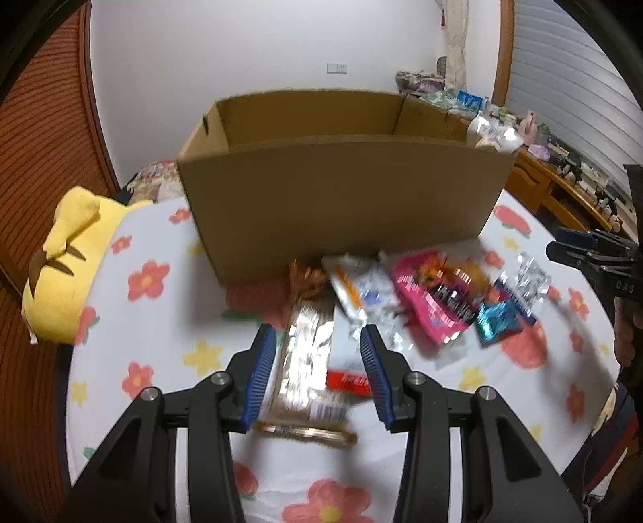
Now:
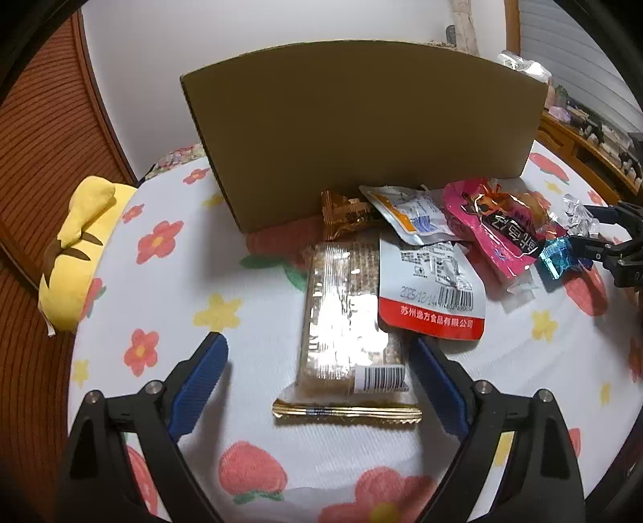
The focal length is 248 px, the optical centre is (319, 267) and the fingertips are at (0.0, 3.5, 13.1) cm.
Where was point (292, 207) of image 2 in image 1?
[264, 271]
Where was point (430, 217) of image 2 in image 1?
[379, 289]
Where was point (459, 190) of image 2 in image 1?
[410, 263]
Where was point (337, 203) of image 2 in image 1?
[301, 274]
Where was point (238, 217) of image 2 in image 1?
[219, 273]
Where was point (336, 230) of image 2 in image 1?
[299, 296]
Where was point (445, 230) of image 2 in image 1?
[391, 300]
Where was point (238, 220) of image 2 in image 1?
[219, 275]
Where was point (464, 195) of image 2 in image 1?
[413, 268]
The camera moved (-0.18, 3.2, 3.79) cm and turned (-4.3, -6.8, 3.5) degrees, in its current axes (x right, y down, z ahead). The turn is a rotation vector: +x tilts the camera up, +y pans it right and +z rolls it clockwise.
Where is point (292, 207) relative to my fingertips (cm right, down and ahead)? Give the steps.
Match in image 1: (264, 271)
Lens distortion: small
With the camera's turn undone = (264, 271) rotated by (4.3, 6.8, -3.5) degrees = (294, 255)
Parallax in y = 255 − 207 = 48 px
Pixels from centre = 255 − 267 = -12 px
Depth = (focal length × move down − pixels from centre × move ahead) ÷ parallax = (248 × 3.2 − (-12) × 3.79) ÷ 48 = (793.6 − (-45.48)) ÷ 48 = 839.08 ÷ 48 = 17.5 cm
Right of the camera = (x − centre x) × depth ÷ focal length = (292 − 319) × 17.5 ÷ 248 = -1.9 cm
Down from the camera = (y − centre y) × depth ÷ focal length = (207 − 267) × 17.5 ÷ 248 = -4.2 cm
From the fingertips = (right, down, depth) − fingertips = (-1.9, -4.2, 17.5) − (0.0, 3.5, 13.1) = (-1.9, -7.7, 4.4) cm
Would closing now pinch that exact spot? no
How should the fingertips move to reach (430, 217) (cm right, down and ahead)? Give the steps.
Match in image 1: (379, 289)
Lens distortion: too large to triangulate
Estimated depth ≈ 14.5 cm
Right of the camera ≈ 7.1 cm
Down from the camera ≈ -3.2 cm
From the fingertips = (right, down, depth) − fingertips = (7.1, -3.2, 14.5) − (0.0, 3.5, 13.1) = (7.1, -6.7, 1.4) cm
Would closing now pinch that exact spot? no
